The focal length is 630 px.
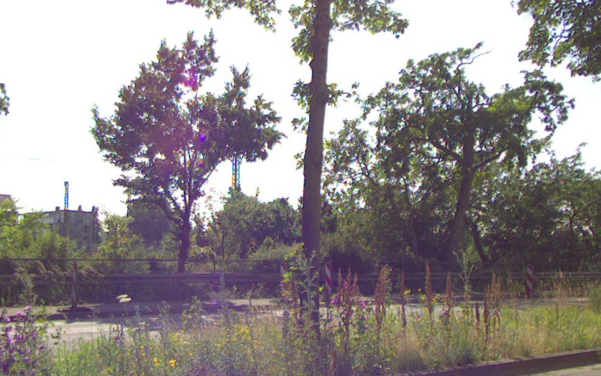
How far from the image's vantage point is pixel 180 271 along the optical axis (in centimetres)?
2030

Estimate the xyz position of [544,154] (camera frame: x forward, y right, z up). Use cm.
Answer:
(3944, 1392, 172)

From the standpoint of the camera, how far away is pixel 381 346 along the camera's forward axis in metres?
7.19

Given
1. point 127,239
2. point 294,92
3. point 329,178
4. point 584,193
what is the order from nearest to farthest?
1. point 294,92
2. point 127,239
3. point 329,178
4. point 584,193

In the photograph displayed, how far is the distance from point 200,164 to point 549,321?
15.0 m

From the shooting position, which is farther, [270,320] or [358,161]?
[358,161]

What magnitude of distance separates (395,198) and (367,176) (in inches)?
91.4

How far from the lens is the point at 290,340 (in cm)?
702

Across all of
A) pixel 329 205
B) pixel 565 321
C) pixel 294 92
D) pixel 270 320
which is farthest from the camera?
pixel 329 205

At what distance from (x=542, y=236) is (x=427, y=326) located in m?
30.9

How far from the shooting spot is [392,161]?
28013 mm

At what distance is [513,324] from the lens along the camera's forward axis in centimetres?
944

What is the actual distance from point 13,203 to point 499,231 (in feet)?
90.4

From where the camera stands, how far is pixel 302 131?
26.1 feet

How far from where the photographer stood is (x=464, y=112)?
94.5 feet

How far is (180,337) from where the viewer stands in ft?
20.8

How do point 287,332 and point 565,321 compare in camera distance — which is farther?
point 565,321

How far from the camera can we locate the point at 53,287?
55.2 feet

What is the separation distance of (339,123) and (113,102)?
11071 millimetres

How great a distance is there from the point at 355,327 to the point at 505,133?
24.2 meters

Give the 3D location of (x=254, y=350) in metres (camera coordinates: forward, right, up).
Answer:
(6.22, -0.46, -1.56)

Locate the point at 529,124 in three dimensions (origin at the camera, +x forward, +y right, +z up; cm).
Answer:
(3240, 1074, 279)

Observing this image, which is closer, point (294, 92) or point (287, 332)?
point (287, 332)
